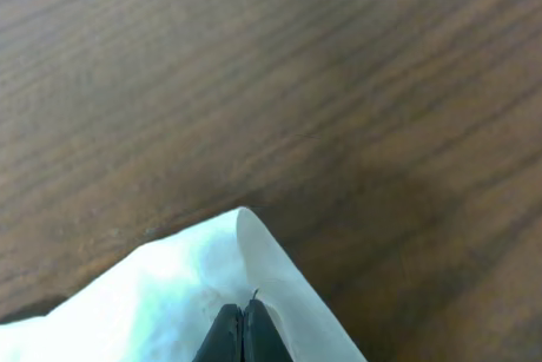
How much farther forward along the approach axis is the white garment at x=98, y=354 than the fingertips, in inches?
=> About 0.2 in
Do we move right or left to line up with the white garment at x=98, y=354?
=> Left
